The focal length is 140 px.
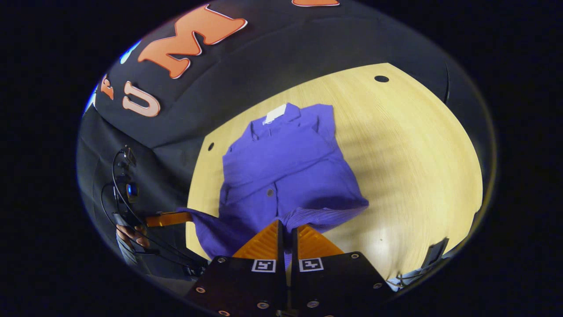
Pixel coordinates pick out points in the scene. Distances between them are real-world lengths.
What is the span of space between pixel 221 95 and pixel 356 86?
1.701 feet

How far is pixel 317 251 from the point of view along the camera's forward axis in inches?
3.08

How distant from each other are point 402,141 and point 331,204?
0.727ft

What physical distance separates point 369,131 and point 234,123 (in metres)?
0.572

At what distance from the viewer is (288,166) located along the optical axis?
12.65 inches

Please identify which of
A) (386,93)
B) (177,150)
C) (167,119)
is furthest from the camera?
(177,150)

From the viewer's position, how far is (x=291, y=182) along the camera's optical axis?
11.94 inches

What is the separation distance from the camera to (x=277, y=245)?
90 millimetres

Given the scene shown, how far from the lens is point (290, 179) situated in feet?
1.015

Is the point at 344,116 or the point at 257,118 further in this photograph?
the point at 257,118

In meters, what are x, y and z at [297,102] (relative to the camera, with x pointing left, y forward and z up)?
(-0.055, 0.463, 0.245)

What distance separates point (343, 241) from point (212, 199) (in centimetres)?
44.4

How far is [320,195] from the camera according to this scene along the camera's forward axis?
0.847 ft

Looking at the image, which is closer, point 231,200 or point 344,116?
point 344,116

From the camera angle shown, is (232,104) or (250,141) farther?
(232,104)

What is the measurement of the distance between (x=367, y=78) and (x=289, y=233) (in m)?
0.566

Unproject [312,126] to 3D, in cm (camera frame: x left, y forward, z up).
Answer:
(-7.9, 35.3, 10.9)

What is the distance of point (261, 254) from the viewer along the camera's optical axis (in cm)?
7.8

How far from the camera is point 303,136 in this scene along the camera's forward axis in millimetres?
352

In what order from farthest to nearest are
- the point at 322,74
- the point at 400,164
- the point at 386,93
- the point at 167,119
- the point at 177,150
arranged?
1. the point at 177,150
2. the point at 167,119
3. the point at 322,74
4. the point at 386,93
5. the point at 400,164

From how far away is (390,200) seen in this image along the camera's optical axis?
0.190 m

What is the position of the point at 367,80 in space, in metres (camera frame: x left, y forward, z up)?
(-0.300, 0.344, 0.328)

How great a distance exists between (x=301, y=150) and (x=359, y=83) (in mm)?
350
